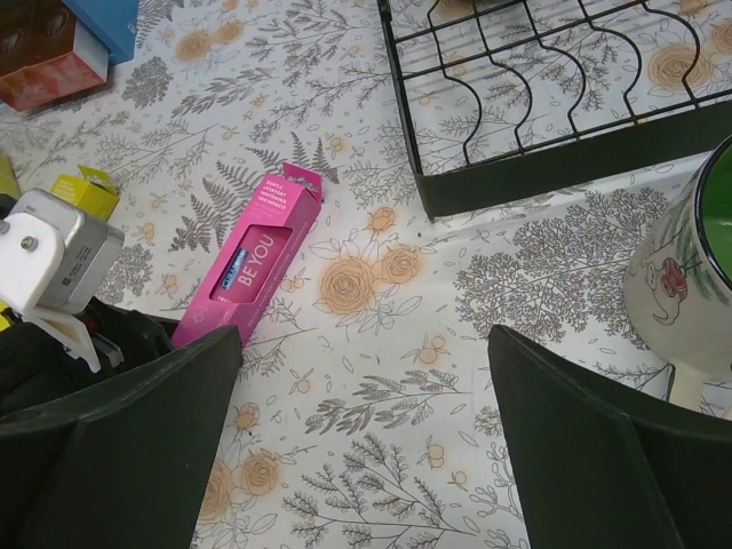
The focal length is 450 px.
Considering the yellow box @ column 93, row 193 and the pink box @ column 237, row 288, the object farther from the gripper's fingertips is the yellow box.
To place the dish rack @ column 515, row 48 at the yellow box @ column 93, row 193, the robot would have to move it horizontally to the left in the image.
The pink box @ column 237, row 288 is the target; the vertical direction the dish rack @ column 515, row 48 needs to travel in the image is down.
